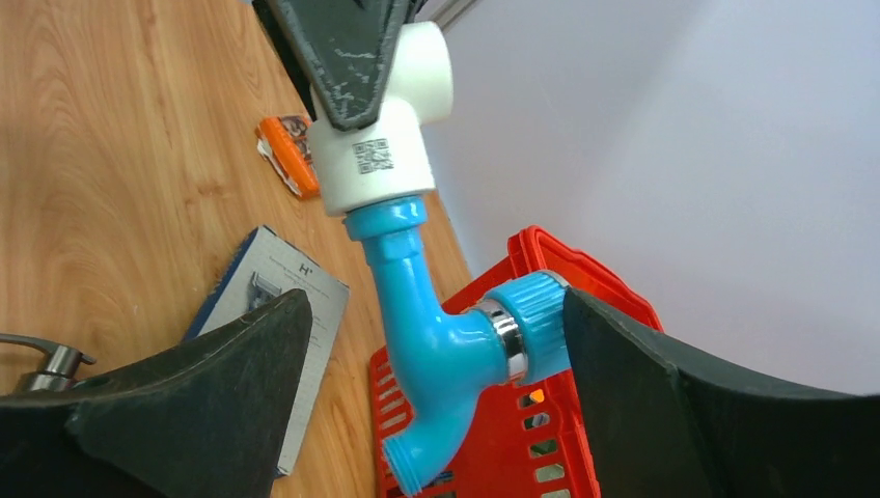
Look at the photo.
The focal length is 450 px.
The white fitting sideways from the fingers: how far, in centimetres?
Left: 1.3 cm
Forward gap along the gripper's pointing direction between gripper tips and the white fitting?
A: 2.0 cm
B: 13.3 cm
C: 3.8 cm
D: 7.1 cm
A
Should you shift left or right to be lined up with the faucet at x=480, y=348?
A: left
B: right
B
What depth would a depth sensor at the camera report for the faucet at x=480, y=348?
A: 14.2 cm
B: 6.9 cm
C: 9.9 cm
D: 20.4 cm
A
